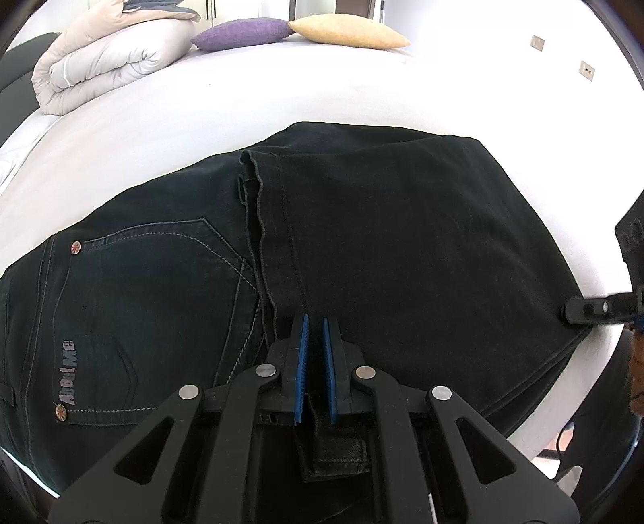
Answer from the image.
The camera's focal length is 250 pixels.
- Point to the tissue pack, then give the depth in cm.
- No tissue pack in view, so I can't say.
- At which pixel can you see the white bed, and how far away, in cm?
- 201,101, 28.0 centimetres
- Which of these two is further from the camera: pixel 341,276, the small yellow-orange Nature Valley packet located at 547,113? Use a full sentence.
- No small yellow-orange Nature Valley packet in view, so I can't say.
